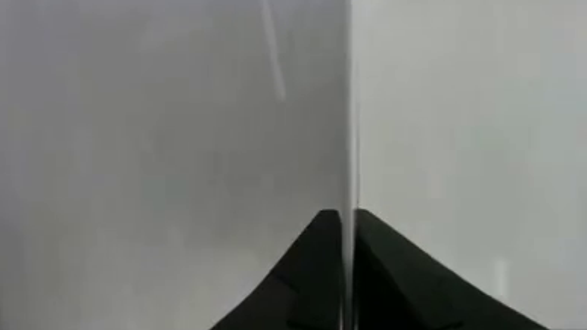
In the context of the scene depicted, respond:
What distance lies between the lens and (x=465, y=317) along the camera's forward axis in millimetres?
64

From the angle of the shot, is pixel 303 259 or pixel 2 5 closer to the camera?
pixel 303 259

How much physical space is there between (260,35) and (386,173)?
5.9 centimetres

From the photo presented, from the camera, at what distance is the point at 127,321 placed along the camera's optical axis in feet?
0.555

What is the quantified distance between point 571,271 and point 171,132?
136mm

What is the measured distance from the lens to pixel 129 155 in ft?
0.541

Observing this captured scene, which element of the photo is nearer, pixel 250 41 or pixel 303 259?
pixel 303 259

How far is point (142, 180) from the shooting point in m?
0.165

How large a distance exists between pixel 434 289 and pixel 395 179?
8.8cm

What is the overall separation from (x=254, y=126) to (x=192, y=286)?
0.188 ft

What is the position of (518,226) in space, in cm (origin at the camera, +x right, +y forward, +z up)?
(7.1, 15.5, -1.9)

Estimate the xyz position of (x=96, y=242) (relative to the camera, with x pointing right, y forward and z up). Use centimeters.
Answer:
(-6.6, 16.8, -2.6)

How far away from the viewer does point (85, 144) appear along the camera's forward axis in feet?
0.544

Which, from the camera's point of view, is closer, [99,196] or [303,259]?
[303,259]

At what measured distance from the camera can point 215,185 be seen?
16.3 cm

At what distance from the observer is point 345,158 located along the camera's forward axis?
158 mm

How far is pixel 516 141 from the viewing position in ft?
0.503

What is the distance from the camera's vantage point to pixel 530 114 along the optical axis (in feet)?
0.500

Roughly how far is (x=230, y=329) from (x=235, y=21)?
0.388 ft

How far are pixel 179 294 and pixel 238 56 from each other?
81 millimetres

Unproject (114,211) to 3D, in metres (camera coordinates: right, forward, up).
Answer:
(-0.060, 0.167, -0.015)
